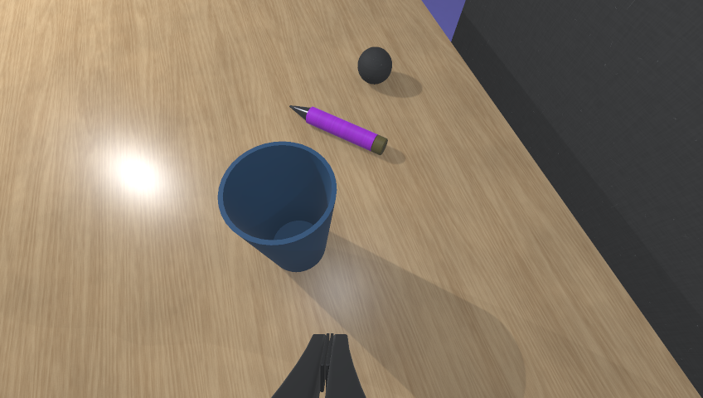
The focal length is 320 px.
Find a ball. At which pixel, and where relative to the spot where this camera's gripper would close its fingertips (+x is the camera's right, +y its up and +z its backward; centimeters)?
(375, 65), offset (3.6, 21.5, -19.3)

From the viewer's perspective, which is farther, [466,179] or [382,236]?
[466,179]

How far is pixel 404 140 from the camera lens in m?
0.343

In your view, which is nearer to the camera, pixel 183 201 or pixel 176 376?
pixel 176 376

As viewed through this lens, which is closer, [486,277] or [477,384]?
[477,384]

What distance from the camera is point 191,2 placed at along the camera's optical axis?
1.433 ft

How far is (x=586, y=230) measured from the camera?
2.217 ft

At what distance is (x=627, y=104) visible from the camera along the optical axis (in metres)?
0.531

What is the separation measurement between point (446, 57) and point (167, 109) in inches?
13.37

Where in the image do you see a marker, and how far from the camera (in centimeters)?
(342,128), 32.5 centimeters

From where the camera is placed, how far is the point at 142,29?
1.340 feet

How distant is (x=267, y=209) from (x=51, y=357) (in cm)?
19.5

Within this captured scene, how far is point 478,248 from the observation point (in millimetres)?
290

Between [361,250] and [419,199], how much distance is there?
0.259 feet

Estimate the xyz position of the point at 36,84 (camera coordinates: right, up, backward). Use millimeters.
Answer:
(-358, 130, -360)

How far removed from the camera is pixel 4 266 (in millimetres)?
268

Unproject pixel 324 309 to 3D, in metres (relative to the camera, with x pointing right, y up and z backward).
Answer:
(-0.022, -0.091, -0.262)

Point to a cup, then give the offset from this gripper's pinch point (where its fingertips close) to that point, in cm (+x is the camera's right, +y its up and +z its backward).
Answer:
(280, 202), offset (-4.8, 6.7, -10.8)

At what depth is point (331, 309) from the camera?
26.2 cm

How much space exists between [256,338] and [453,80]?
35.1 cm
